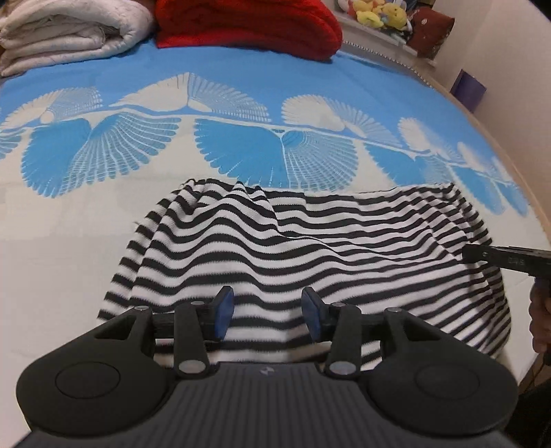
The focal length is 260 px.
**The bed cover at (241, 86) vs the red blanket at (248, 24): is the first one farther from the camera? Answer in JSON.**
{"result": false}

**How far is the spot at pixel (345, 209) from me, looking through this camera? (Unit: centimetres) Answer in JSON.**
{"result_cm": 27.2}

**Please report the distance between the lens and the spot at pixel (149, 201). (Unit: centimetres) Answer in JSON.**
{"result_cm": 25.8}

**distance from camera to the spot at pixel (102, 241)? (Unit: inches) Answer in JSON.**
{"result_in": 8.5}

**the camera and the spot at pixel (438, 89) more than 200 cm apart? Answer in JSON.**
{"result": false}

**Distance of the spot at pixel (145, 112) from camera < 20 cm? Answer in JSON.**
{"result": false}

